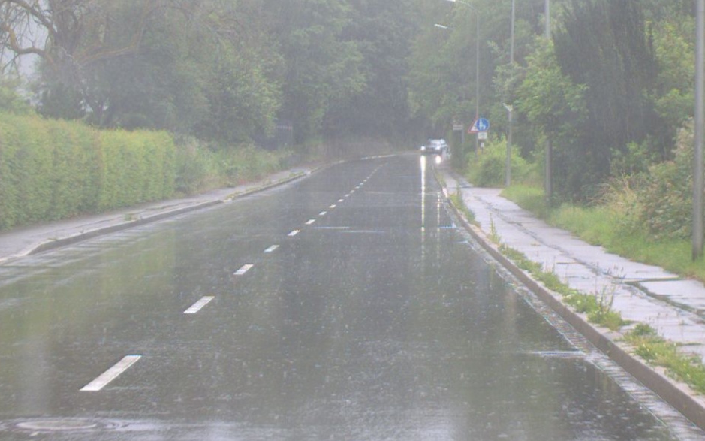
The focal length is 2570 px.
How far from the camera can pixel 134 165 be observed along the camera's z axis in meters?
68.3

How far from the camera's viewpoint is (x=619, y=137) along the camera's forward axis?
5865cm

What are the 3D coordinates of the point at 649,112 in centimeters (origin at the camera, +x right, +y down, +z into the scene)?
(676, -245, 5843)

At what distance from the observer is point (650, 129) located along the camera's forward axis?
5888 cm

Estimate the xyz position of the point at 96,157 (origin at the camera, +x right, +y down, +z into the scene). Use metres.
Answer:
(-6.00, -1.47, 60.35)

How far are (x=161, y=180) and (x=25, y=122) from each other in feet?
75.0

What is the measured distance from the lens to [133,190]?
6826 centimetres

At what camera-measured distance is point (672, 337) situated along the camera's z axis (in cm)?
2010

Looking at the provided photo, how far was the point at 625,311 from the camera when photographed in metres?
22.8

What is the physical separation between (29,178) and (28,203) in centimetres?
49

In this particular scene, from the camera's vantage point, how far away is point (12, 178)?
48155 mm

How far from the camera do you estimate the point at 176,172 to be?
7915cm

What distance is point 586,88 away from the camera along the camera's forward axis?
5865 cm

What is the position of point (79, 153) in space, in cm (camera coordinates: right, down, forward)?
(-613, -149, 5786)

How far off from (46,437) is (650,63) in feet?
150
